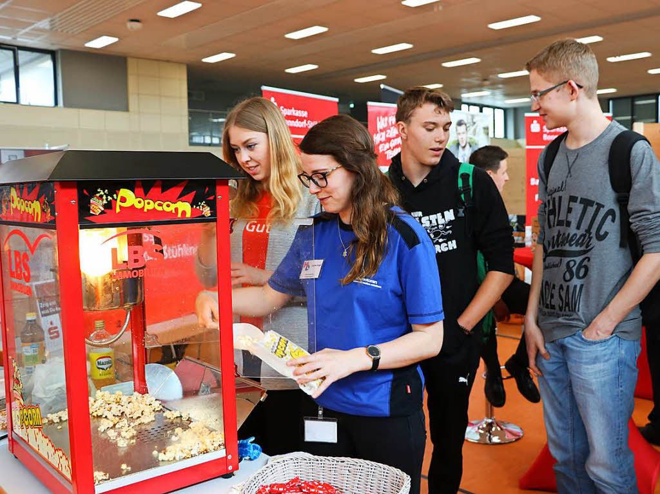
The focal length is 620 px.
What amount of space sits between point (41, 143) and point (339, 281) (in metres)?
10.4

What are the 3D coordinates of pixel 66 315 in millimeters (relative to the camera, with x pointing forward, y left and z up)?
(1068, 453, -119)

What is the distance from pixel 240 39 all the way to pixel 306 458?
9.67m

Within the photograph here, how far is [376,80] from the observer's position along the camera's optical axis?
1434 cm

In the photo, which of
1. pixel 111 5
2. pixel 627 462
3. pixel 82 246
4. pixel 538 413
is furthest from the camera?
pixel 111 5

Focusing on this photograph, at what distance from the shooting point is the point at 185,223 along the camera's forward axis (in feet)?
3.87

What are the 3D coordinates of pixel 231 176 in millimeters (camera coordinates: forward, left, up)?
(1201, 192, 136)

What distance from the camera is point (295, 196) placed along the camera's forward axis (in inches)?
73.3

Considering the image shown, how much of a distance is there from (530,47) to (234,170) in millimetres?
10838

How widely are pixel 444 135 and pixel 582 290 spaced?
0.74 metres

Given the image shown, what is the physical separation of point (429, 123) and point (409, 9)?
696cm

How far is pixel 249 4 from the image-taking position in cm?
806

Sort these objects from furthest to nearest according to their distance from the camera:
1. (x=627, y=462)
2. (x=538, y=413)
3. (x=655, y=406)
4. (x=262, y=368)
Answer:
(x=538, y=413) > (x=655, y=406) > (x=627, y=462) > (x=262, y=368)

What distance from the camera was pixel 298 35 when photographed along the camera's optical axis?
988cm

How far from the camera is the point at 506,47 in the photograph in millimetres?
10898

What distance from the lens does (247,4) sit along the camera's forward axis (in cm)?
806

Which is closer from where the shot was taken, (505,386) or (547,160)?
(547,160)

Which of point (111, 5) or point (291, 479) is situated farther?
point (111, 5)

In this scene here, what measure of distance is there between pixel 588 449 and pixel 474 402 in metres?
2.16

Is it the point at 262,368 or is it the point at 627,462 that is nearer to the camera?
the point at 262,368

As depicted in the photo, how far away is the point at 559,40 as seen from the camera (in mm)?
1904

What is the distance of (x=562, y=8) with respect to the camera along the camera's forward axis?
8.52 metres

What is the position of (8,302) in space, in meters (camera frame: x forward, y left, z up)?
(1.36, 0.70, -0.12)
